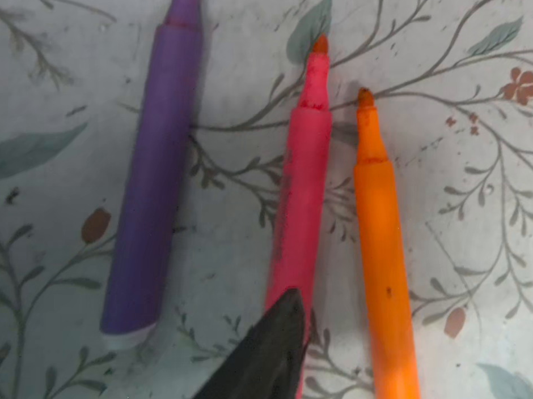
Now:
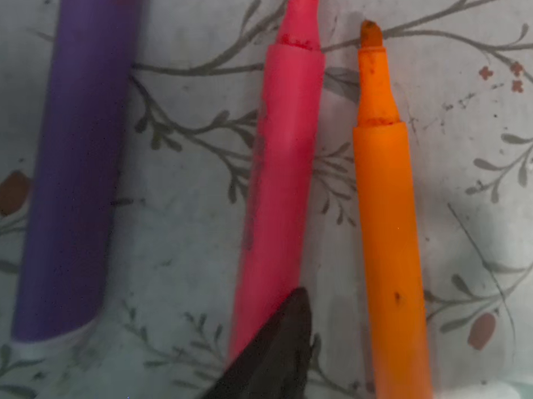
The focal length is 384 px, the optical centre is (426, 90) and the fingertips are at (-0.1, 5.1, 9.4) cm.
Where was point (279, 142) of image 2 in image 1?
[299, 180]
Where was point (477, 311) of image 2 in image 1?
[451, 306]
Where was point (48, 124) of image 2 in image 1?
[135, 172]
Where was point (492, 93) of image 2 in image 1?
[456, 136]
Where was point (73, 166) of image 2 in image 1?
[150, 202]
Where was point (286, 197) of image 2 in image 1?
[304, 221]
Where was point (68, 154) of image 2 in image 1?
[148, 193]
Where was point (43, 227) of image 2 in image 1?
[127, 251]
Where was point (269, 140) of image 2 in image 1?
[292, 178]
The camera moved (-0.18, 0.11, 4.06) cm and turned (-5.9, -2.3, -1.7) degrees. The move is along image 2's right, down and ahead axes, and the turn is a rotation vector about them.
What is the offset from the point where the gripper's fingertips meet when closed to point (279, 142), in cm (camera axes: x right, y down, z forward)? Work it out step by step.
Match in image 1: (299, 180)
Lens distortion: small
With the camera's turn undone = (299, 180) rotated by (5.9, 2.3, 1.7) degrees = (316, 135)
Disparity in x = 316 - 279 = 37 px
Pixels from centre = 316 - 426 = -110 px
Depth = (focal length × move right - pixels from centre × move ahead) / disparity = (384 × (-0.18) - (-110) × 4.06) / 37 = (-69.12 - (-446.6)) / 37 = 377.48 / 37 = 10.2 cm
Right of the camera = (x - centre x) × depth / focal length = (279 - 426) × 10.2 / 384 = -3.9 cm
Down from the camera = (y - centre y) × depth / focal length = (142 - 90) × 10.2 / 384 = 1.4 cm
From the fingertips = (right, down, depth) - fingertips = (-3.9, 1.4, 10.2) - (-0.1, 5.1, 9.4) = (-3.8, -3.7, 0.8) cm
Is that point where the fingertips would close? no
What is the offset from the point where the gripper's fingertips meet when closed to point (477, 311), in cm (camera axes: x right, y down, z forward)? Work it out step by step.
Match in image 1: (451, 306)
Lens distortion: small
With the camera's turn undone = (451, 306) rotated by (5.9, 2.3, 1.7) degrees = (459, 258)
Disparity in y = 258 - 311 = -53 px
Pixels from centre = 258 - 90 = 168 px
Depth = (focal length × move down - pixels from centre × move ahead) / disparity = (384 × 0.11 - 168 × 4.06) / (-53) = (42.24 - 682.08) / (-53) = -639.84 / (-53) = 12.1 cm
Right of the camera ≈ 1.6 cm
Down from the camera ≈ 6.5 cm
From the fingertips = (right, down, depth) - fingertips = (1.6, 6.5, 12.1) - (-0.1, 5.1, 9.4) = (1.7, 1.4, 2.7) cm
Is that point where the fingertips would close? no
